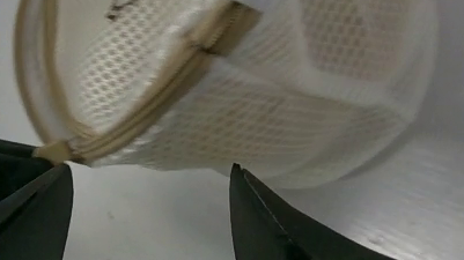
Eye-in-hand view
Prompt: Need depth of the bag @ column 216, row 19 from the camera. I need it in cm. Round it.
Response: About 13 centimeters

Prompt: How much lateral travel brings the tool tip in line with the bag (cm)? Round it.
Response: 2 centimeters right

